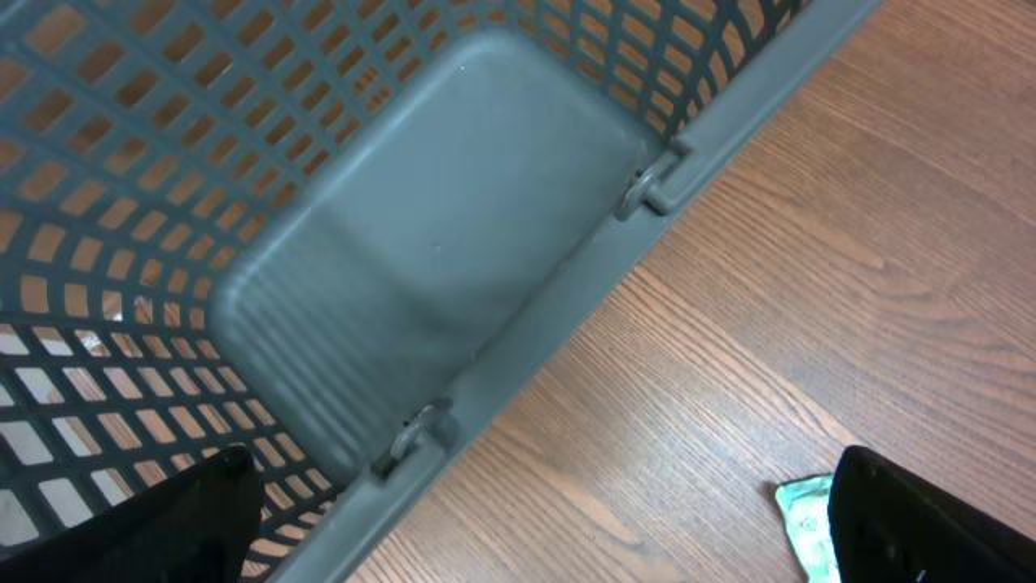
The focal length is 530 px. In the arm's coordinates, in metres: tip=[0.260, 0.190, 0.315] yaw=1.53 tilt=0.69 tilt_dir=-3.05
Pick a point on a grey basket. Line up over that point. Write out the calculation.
Grey basket: at (340, 195)
Spot straight below the gripper: (563, 432)
Error right in the image ≈ -0.187 m
Error up in the image ≈ 0.195 m
Image right, in the arm's axes = (cos(yaw), sin(yaw)) = (cos(1.53), sin(1.53)) = (0.041, 0.999)
Image up, in the arm's axes = (-sin(yaw), cos(yaw)) = (-0.999, 0.041)
Move = error right * image right + error up * image up = -0.187 * (0.041, 0.999) + 0.195 * (-0.999, 0.041) = (-0.202, -0.179) m
Goal = tip + move = (0.260, 0.190) + (-0.202, -0.179) = (0.058, 0.011) m
Length of the move = sqrt((-0.202)^2 + (-0.179)^2) = 0.270 m
Lined up before the move (within 0.02 m)? 0.270 >= 0.02, so no
